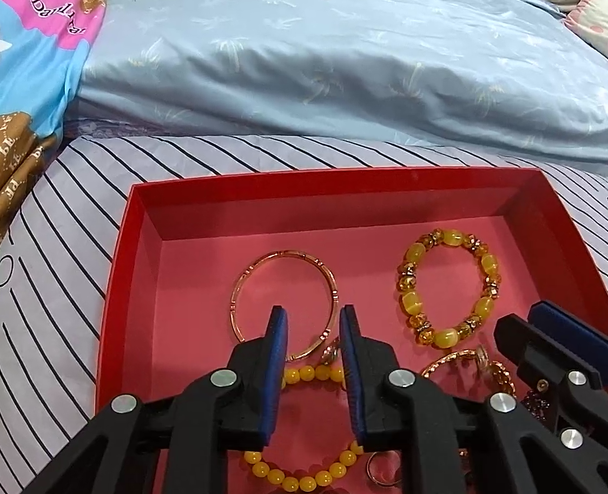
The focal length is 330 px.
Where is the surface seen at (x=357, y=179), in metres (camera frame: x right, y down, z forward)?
(0.027, -0.034, 0.165)

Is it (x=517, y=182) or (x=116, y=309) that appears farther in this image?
(x=517, y=182)

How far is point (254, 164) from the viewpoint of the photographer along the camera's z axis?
22.7 centimetres

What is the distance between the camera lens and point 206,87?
284 mm

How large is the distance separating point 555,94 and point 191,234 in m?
0.417

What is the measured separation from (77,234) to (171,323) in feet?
0.339

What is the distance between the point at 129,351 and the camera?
12.6cm

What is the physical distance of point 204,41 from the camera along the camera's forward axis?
267mm

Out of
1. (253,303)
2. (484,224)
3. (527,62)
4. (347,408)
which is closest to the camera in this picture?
(347,408)

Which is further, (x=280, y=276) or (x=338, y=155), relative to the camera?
(x=338, y=155)

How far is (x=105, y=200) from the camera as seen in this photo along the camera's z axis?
207mm

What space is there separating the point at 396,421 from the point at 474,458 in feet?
0.078

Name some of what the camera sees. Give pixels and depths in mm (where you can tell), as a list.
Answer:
- thin gold bangle [283,294]
- red tray [134,256]: 146 mm
- chunky amber bead bracelet [448,294]
- small ring [380,469]
- pale blue quilt [367,56]: 269 mm
- small yellow bead bracelet [302,475]

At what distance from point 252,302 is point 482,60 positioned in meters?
0.353

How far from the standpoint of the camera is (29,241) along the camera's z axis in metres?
0.184

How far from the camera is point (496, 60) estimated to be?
30.3 cm

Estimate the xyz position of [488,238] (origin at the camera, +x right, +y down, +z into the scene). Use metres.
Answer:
(0.122, -0.004, 0.197)

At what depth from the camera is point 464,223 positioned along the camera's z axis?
0.659 feet
